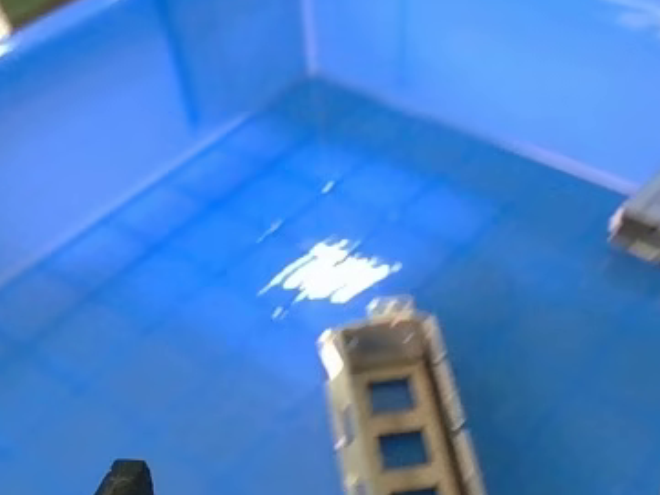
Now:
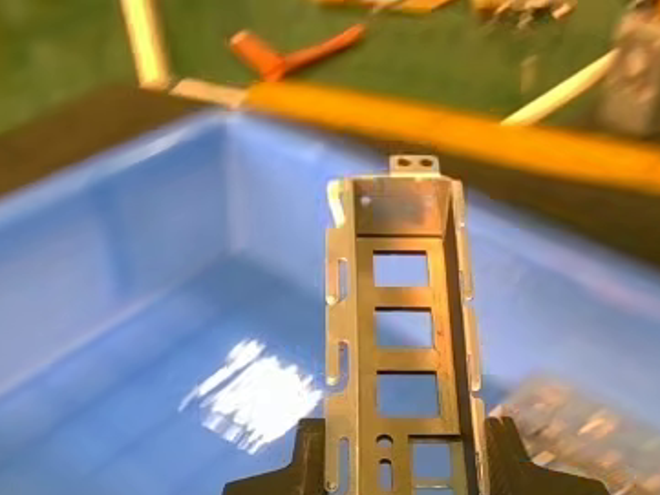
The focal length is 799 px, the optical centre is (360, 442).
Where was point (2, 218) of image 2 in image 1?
[50, 35]
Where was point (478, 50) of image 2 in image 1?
out of view
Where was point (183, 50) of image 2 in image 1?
out of view
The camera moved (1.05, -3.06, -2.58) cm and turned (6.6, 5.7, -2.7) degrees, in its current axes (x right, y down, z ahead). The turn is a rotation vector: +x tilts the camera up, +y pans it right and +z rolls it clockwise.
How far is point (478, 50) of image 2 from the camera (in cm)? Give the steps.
In image 1: out of view, so can't triangulate
Depth by eye ≈ 416.0 cm
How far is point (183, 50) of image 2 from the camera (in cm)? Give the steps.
In image 1: out of view, so can't triangulate
Depth by eye ≈ 420.7 cm
